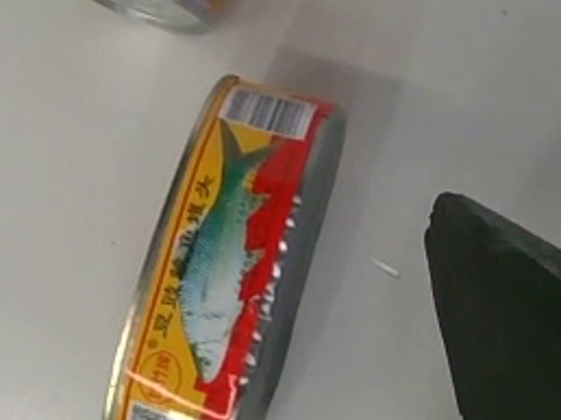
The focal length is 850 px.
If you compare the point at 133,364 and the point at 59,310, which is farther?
the point at 59,310

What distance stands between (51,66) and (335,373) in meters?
0.18

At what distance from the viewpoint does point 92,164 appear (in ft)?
1.21

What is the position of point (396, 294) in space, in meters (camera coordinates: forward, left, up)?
(0.342, -0.044, -0.032)

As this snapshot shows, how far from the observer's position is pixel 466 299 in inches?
5.23

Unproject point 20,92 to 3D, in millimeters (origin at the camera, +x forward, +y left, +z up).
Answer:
(379, 120, 54)

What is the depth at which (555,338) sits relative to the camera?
0.10m

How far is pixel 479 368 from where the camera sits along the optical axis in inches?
5.02

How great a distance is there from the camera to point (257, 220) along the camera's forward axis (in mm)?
283

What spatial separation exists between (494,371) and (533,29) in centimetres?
25.4

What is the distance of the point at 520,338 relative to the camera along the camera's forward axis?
0.11 m

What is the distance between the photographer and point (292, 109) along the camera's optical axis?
298mm

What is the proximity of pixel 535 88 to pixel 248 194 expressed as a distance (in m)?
0.13

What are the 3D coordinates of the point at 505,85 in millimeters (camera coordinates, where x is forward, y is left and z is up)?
(345, -89, 50)

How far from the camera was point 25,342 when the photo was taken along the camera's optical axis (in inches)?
14.33

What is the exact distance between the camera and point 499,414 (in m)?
0.12

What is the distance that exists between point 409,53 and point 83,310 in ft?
0.57

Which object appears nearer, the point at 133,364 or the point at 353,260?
the point at 133,364

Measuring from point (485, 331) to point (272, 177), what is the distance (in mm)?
167

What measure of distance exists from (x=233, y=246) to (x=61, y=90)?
0.461 feet
